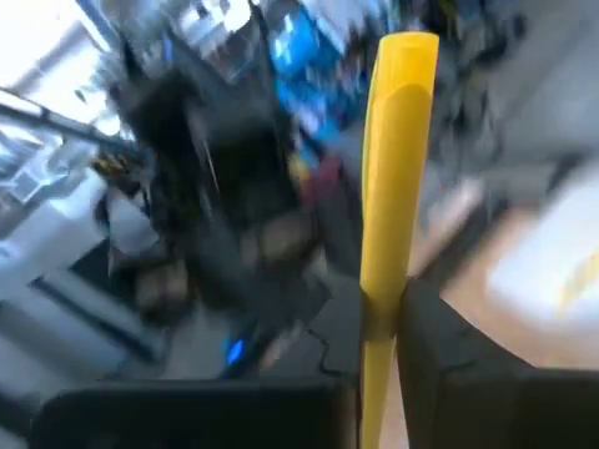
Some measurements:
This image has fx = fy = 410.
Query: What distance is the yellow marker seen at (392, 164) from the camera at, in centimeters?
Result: 7.9 cm or so.
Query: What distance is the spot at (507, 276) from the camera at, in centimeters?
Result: 48.3 cm or so.
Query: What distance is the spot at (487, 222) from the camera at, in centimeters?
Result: 68.4 cm or so.
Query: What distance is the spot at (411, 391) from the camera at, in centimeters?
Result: 7.6 cm or so.
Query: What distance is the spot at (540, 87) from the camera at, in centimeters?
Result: 286.0 cm or so.
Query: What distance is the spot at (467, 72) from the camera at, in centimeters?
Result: 394.5 cm or so.
